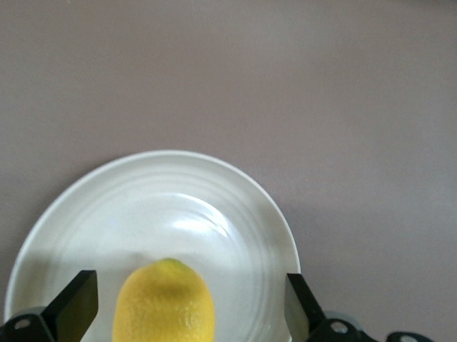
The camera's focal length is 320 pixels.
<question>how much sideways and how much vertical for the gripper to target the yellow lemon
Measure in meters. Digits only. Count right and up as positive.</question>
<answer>[-0.015, -0.016]</answer>
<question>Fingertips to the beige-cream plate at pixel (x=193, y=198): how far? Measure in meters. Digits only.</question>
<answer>0.083</answer>
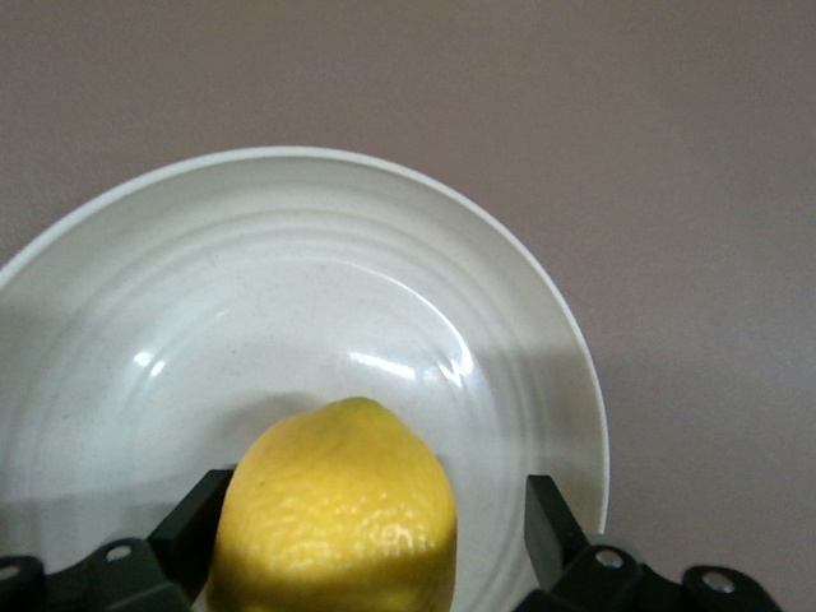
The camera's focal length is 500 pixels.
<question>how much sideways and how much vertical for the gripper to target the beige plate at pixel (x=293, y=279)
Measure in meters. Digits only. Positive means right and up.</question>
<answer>[-0.027, 0.073]</answer>
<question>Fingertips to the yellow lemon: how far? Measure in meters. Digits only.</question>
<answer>0.059</answer>
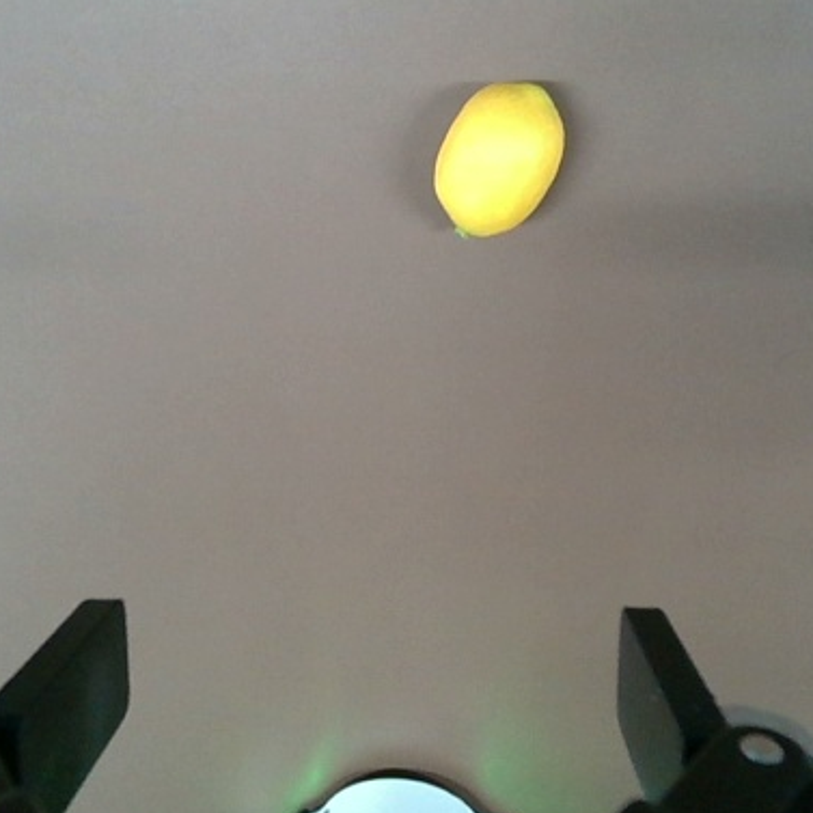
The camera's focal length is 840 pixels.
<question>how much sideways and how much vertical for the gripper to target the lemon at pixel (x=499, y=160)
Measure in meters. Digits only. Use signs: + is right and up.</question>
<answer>[0.047, 0.127]</answer>
